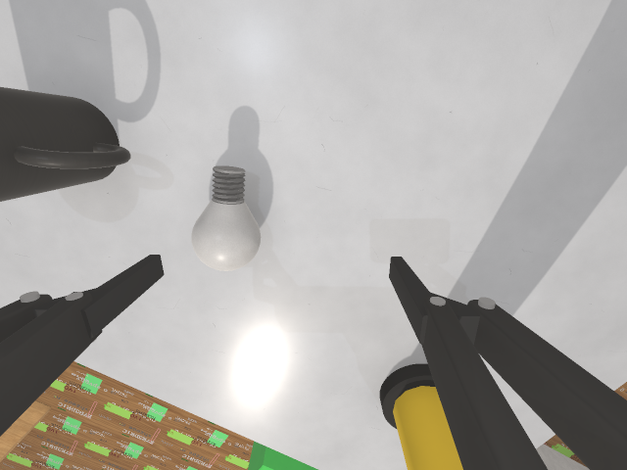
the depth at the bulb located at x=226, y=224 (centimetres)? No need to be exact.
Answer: 22cm
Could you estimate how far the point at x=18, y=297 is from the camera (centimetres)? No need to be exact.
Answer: 31cm
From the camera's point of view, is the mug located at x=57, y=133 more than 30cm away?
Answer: no
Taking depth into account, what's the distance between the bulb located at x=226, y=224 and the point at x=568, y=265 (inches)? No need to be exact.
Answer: 13in
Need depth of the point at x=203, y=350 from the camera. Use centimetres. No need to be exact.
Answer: 32cm
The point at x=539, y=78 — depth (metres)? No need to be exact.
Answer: 0.23m
